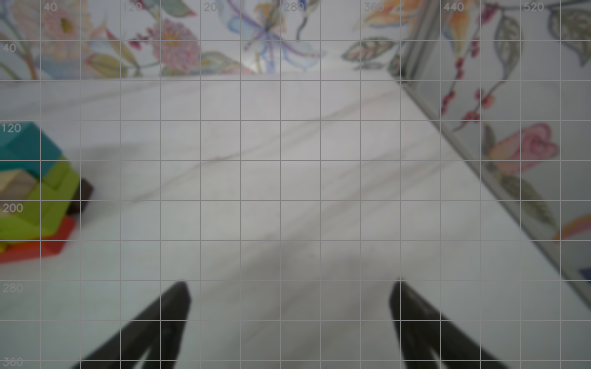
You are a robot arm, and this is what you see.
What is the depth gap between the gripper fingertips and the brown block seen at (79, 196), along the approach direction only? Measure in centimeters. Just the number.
10.7
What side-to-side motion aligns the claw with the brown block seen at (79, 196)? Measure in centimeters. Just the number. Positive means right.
-19.6
